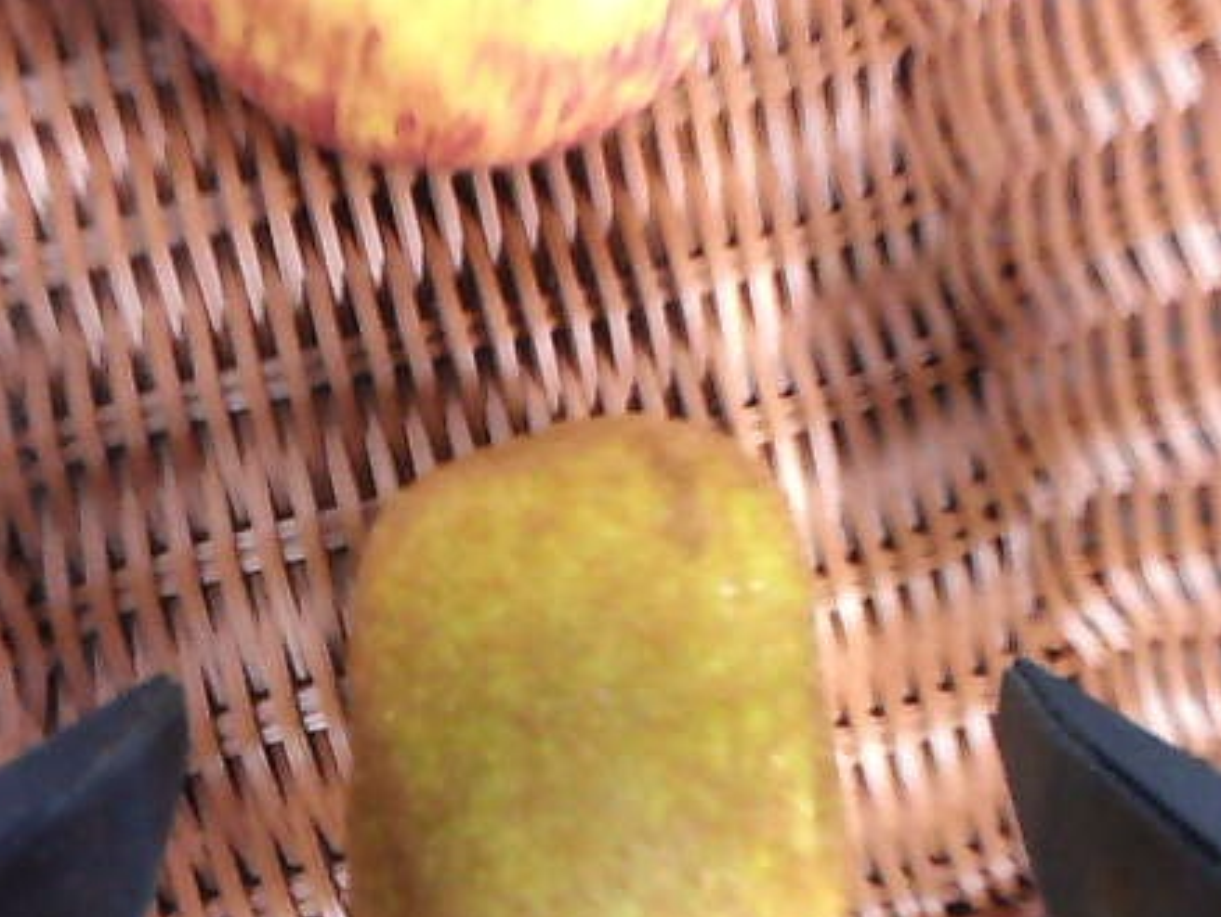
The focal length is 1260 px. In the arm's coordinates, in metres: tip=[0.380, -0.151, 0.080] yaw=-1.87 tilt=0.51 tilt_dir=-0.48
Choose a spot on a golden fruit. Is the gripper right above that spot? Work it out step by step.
Golden fruit: at (595, 748)
Where the gripper would land: (608, 704)
Gap right in the picture ≈ -0.002 m
Gap up in the picture ≈ -0.004 m
Picture right, in the arm's axes = (cos(yaw), sin(yaw)) = (cos(-1.87), sin(-1.87)) = (-0.295, -0.956)
Picture up, in the arm's axes = (-sin(yaw), cos(yaw)) = (0.956, -0.295)
Move = gap right × picture right + gap up × picture up = -0.002 × (-0.295, -0.956) + (-0.004) × (0.956, -0.295) = (-0.003, 0.003) m
New position = tip + move = (0.380, -0.151) + (-0.003, 0.003) = (0.377, -0.148) m
Length of the move = √((-0.003)² + 0.003²) = 0.004 m
Lined up (within 0.02 m)? 0.004 < 0.02, so yes
